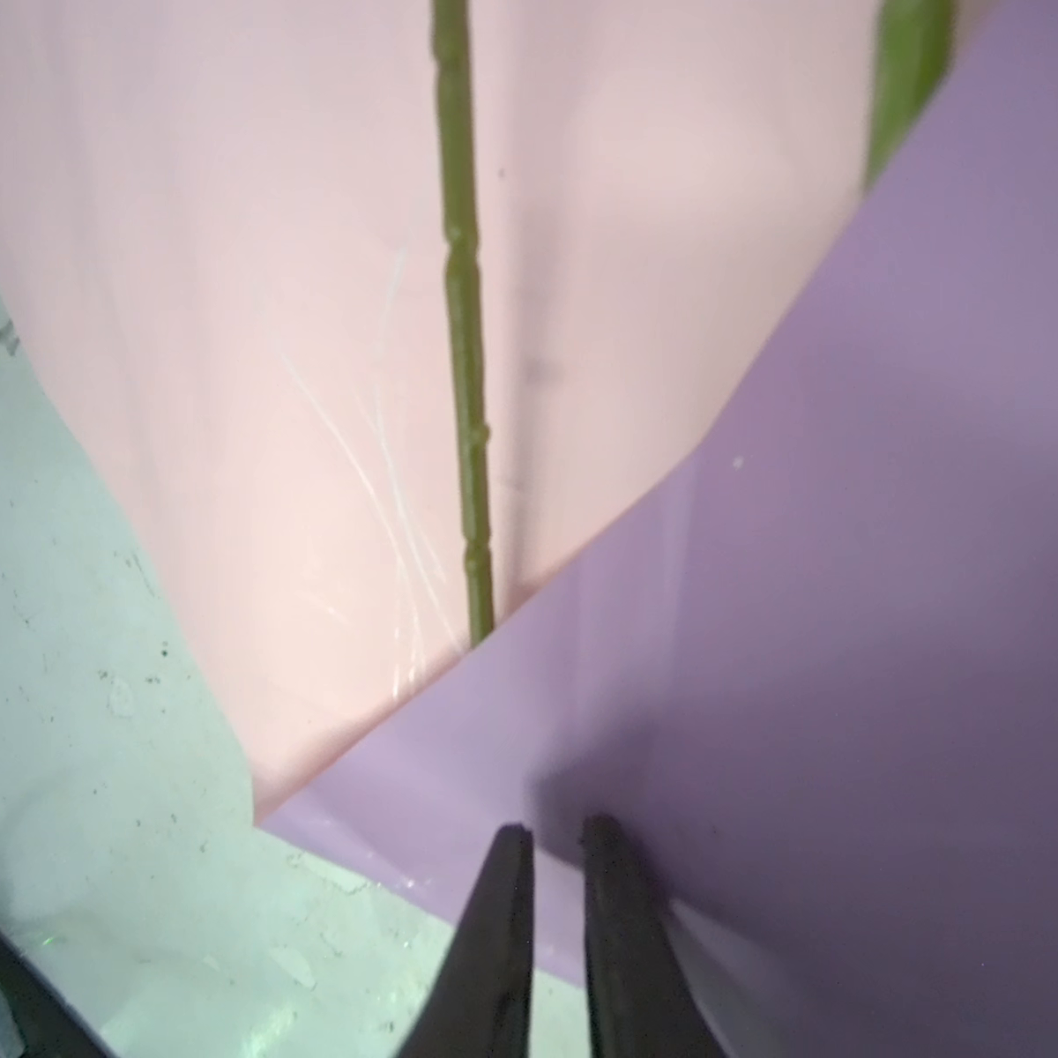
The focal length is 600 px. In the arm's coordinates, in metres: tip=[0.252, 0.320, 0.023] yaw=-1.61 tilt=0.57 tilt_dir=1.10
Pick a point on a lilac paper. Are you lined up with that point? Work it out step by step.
Lilac paper: at (965, 674)
Spot straight below the gripper: (556, 836)
Error right in the image ≈ 0.049 m
Error up in the image ≈ 0.041 m
Image right, in the arm's axes = (cos(yaw), sin(yaw)) = (cos(-1.61), sin(-1.61)) = (-0.039, -0.999)
Image up, in the arm's axes = (-sin(yaw), cos(yaw)) = (0.999, -0.039)
Move = error right × image right + error up × image up = 0.049 × (-0.039, -0.999) + 0.041 × (0.999, -0.039) = (0.039, -0.051) m
Goal = tip + move = (0.252, 0.320) + (0.039, -0.051) = (0.291, 0.269) m
Distance to move = √(0.039² + (-0.051)²) = 0.064 m
Lined up (within 0.02 m)? 0.064 ≥ 0.02, so no
